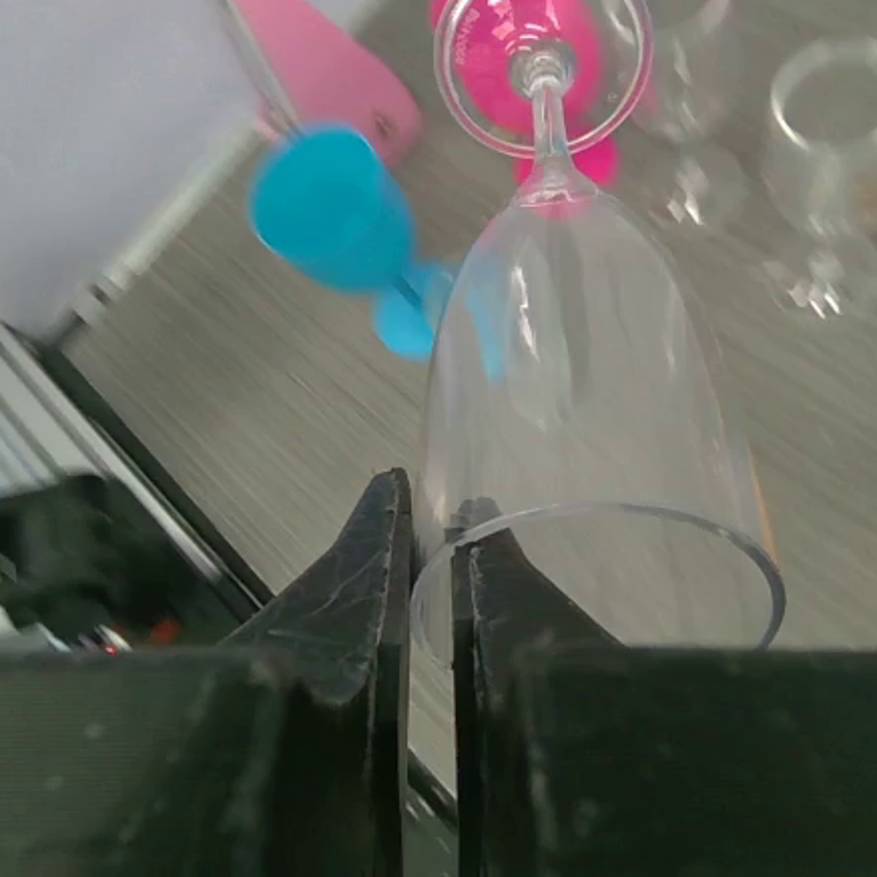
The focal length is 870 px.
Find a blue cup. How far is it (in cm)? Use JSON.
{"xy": [326, 203], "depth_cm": 53.3}
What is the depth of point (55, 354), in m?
0.76
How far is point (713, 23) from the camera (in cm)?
42.7
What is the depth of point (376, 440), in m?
0.61
